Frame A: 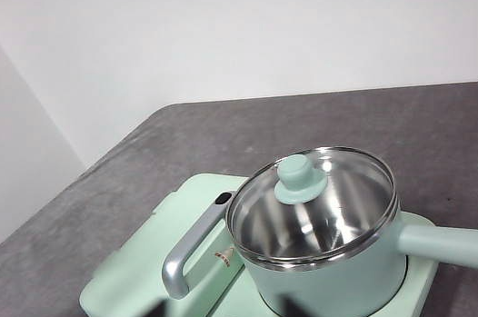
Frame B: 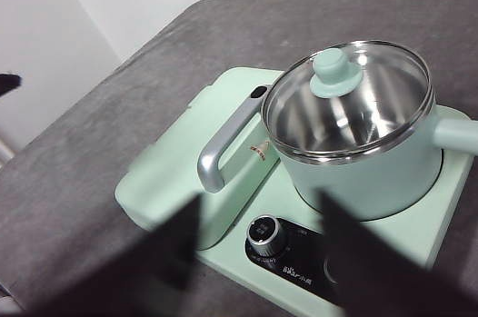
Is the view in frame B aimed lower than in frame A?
yes
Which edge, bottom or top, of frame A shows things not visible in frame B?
top
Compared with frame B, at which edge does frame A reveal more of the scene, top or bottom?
top
